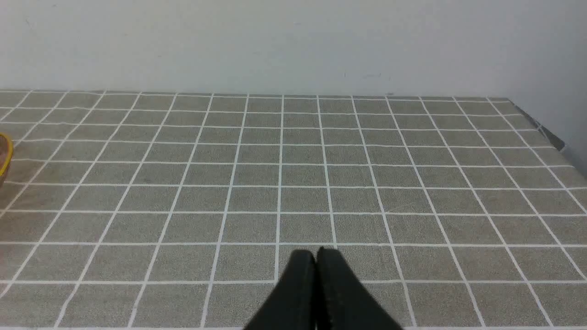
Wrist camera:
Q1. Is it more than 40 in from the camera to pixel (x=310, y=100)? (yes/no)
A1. No.

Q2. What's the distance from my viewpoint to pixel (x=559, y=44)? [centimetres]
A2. 61.5 cm.

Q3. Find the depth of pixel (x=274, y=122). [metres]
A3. 0.582 m.

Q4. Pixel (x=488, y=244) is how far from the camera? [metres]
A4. 0.408 m.

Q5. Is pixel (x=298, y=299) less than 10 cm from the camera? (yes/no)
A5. Yes.

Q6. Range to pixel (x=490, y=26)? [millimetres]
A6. 597 mm.

